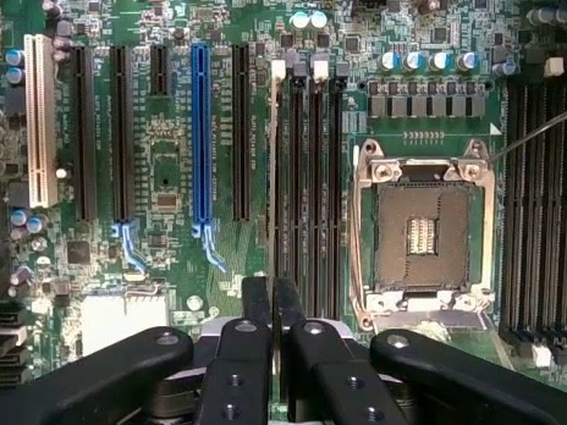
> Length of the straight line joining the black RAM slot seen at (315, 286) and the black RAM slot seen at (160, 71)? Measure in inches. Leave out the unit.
5.4
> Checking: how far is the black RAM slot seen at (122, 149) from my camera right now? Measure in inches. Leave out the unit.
9.5
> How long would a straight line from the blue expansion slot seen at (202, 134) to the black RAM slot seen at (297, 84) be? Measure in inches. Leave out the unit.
2.1
